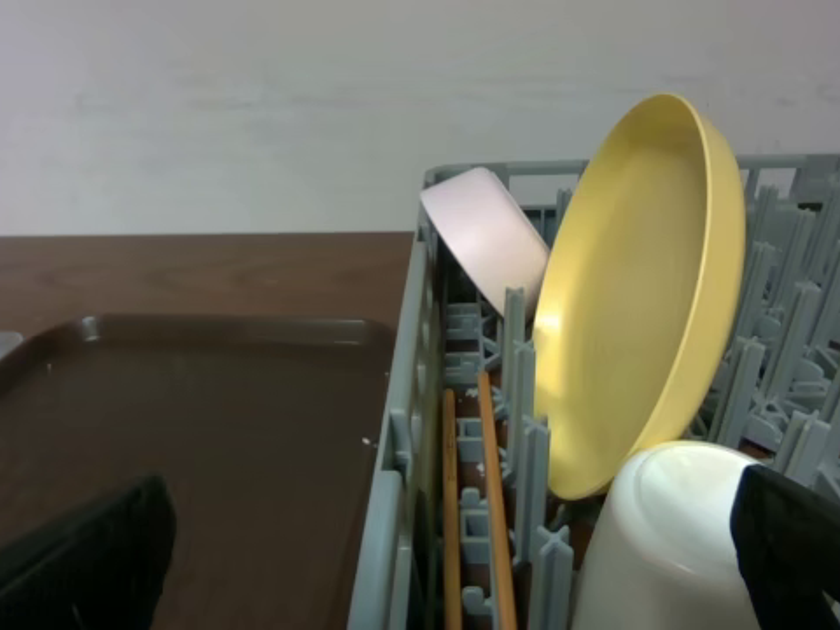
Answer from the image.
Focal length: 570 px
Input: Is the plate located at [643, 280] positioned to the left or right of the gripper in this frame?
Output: Right
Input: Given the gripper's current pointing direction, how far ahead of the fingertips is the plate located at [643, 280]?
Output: 202 mm
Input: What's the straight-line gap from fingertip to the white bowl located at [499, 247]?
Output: 264 mm
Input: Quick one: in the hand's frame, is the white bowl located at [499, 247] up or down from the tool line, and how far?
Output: Down: 37 mm
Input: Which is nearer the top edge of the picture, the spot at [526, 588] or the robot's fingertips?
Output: The robot's fingertips
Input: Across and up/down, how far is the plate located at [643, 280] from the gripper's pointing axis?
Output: Right: 103 mm, down: 36 mm
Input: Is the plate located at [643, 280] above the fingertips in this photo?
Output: Yes
